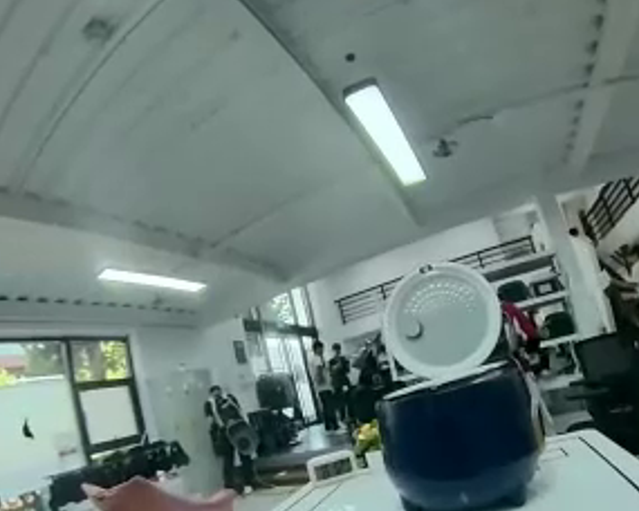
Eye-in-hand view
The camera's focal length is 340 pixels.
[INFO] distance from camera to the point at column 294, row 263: 4.86 metres
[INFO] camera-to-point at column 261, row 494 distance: 3.28 metres
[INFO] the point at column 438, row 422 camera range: 0.45 metres
